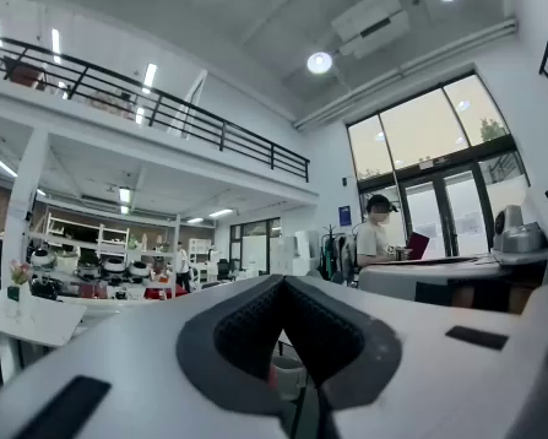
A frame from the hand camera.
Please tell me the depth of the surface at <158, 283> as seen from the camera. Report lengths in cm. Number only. 233.4
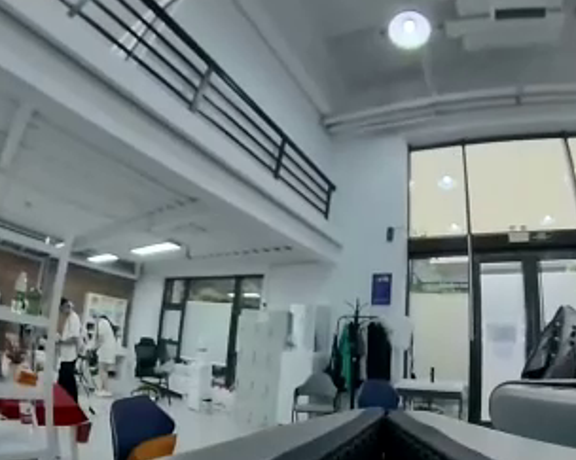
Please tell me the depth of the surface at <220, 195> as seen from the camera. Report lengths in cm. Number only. 265.9
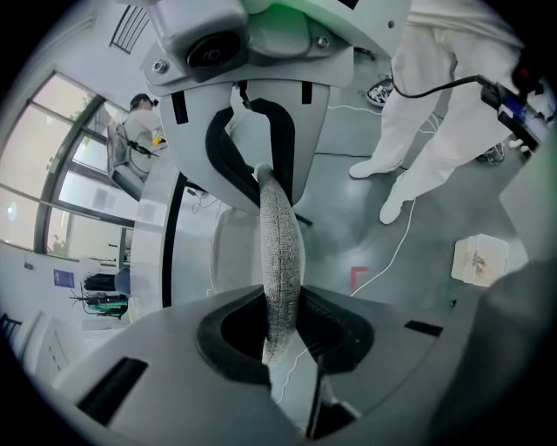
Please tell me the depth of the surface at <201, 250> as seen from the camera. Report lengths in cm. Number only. 132.2
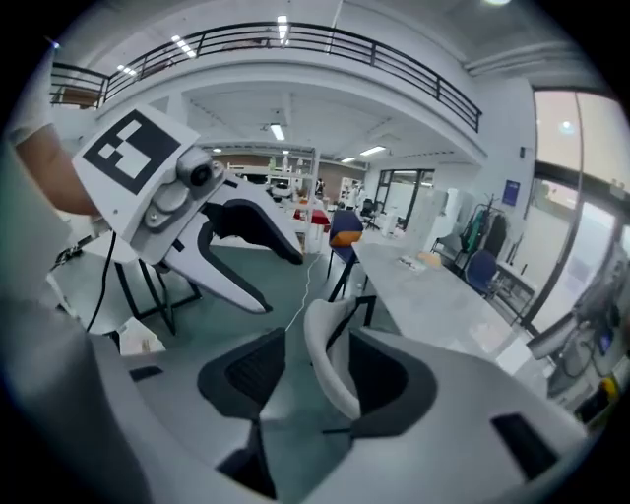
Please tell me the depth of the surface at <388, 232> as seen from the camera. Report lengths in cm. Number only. 491.1
